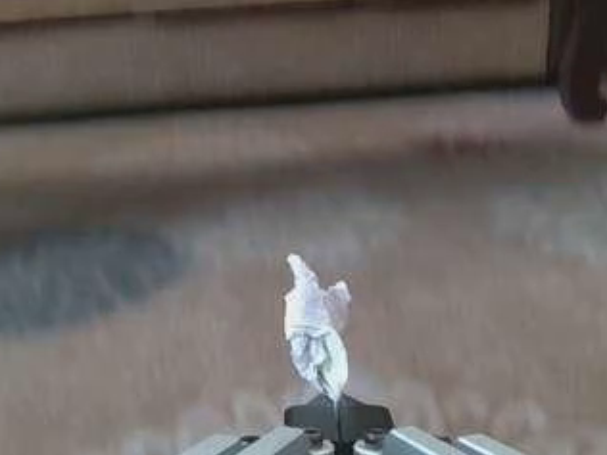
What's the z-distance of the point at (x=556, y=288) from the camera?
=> 2.5 ft or so.
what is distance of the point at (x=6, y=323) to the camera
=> 2.5 ft or so.
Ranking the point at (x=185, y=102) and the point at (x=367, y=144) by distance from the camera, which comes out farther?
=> It would be the point at (x=185, y=102).
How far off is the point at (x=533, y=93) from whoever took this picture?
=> Its depth is about 6.7 ft.
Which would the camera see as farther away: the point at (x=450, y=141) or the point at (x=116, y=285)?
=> Farther: the point at (x=450, y=141)
